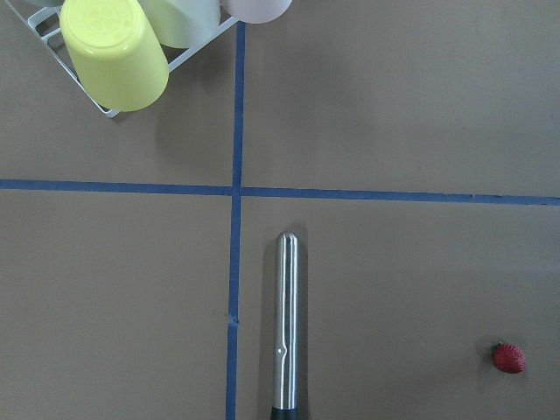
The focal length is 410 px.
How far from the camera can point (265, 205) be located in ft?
1.43

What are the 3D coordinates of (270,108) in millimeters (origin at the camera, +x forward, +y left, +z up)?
(448, 11, 114)

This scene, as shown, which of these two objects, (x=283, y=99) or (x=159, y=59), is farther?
(x=283, y=99)

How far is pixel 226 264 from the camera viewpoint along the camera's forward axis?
0.43 metres

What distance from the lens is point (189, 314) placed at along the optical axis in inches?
16.43

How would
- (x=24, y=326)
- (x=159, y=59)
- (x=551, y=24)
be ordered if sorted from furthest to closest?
(x=551, y=24), (x=24, y=326), (x=159, y=59)

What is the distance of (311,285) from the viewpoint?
433 mm

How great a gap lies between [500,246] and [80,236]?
0.45 metres

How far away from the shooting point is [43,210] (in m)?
0.41

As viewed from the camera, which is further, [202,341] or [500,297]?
[500,297]

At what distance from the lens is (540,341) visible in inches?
17.74

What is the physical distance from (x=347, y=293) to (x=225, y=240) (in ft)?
0.47

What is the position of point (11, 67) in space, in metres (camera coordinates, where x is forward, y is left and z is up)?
(0.425, 0.282, 0.152)

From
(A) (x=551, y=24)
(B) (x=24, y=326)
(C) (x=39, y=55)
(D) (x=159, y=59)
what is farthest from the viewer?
(A) (x=551, y=24)

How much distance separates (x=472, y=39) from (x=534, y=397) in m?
0.41

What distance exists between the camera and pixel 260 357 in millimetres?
420

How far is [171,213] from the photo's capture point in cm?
42.6

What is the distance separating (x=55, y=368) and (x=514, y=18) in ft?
2.11

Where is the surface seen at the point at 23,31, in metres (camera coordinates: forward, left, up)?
(0.430, 0.274, 0.193)

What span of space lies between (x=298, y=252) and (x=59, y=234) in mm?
246

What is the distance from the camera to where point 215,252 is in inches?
16.79

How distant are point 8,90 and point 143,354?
1.010 feet

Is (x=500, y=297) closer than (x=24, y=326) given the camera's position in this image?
No
